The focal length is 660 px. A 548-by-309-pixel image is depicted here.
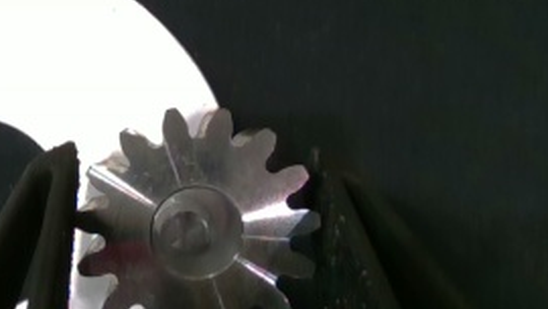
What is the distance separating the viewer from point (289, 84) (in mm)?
176

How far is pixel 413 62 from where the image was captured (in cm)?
18.2

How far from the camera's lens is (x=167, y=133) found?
0.406 feet

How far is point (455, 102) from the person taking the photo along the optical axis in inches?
7.24

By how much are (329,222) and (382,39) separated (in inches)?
3.20

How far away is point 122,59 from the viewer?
0.535ft

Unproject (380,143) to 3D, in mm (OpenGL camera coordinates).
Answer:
(26, 3, -180)

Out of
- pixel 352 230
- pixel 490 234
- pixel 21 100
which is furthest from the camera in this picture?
pixel 490 234

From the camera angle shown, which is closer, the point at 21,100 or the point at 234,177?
the point at 234,177

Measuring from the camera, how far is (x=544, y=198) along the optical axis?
0.19 metres

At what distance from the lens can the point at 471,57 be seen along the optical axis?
0.18 metres

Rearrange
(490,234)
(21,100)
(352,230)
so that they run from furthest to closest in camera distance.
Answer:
(490,234) > (21,100) > (352,230)

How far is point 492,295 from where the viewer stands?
0.18 m

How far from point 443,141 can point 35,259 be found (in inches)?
4.83

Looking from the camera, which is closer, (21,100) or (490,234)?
(21,100)

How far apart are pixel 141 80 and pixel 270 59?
1.36 inches

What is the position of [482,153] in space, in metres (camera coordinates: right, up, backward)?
(0.052, 0.000, -0.185)

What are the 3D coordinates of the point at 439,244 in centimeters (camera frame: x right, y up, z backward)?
(4.1, -2.4, -18.2)

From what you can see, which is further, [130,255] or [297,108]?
[297,108]

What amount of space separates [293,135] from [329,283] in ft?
0.22

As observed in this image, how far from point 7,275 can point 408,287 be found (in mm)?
58

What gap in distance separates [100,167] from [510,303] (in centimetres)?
11.9

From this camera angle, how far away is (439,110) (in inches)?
7.21
